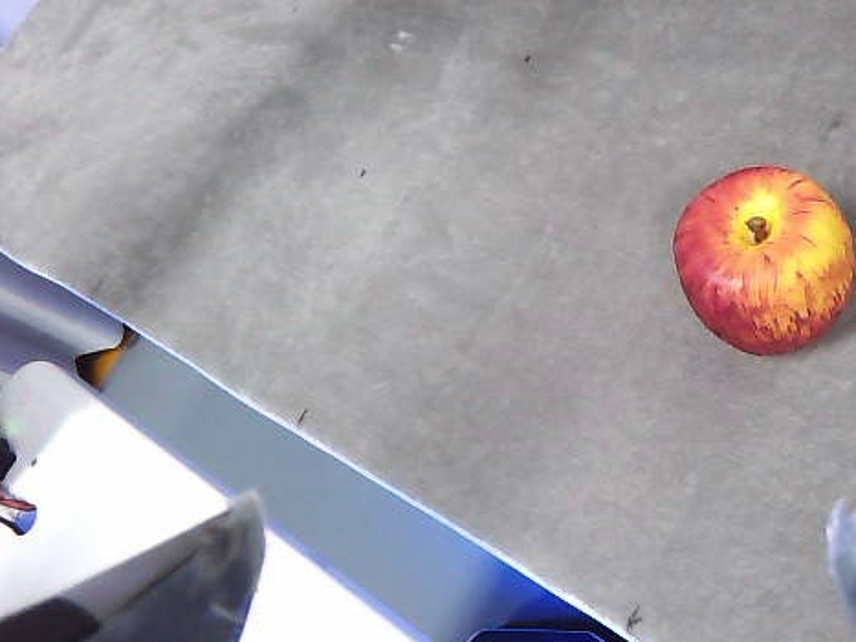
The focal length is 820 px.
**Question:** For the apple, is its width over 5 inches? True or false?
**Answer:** False.

